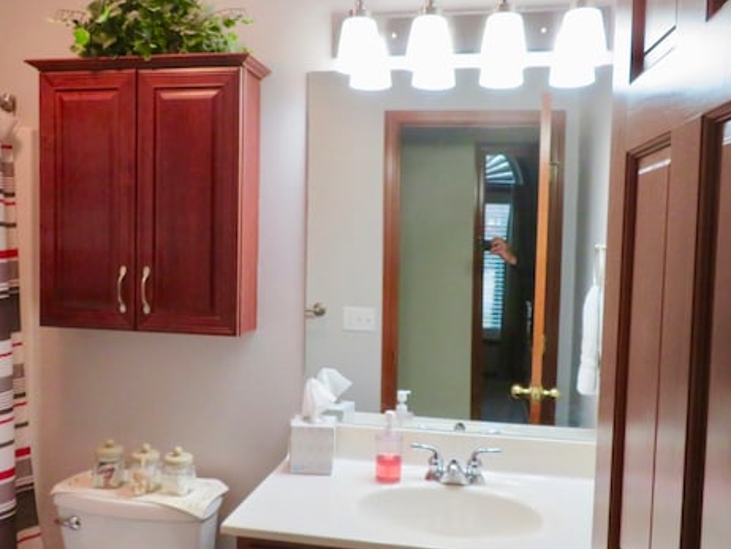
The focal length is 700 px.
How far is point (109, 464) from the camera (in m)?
1.962
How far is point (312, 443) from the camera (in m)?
1.853
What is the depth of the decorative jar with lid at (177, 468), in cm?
193.3
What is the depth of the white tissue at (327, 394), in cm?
196.2
